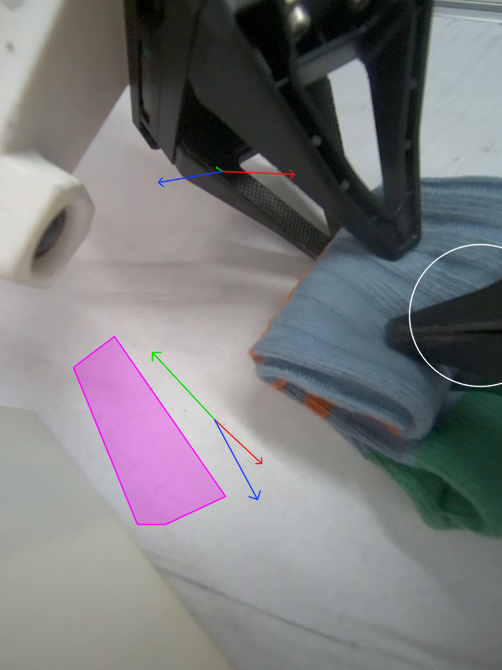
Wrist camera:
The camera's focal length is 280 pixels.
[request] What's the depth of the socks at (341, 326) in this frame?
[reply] 0.090 m
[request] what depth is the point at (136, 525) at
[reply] 0.106 m
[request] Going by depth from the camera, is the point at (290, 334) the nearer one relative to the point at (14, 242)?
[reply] no
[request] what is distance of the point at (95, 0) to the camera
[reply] 0.066 m
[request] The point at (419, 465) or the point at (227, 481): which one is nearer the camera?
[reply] the point at (419, 465)
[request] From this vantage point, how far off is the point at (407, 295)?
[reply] 0.092 m
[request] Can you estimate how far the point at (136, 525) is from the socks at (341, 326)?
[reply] 0.101 m
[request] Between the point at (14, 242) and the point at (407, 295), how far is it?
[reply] 0.103 m
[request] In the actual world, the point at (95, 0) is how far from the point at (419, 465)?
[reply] 0.140 m
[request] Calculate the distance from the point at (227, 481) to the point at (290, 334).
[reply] 0.060 m
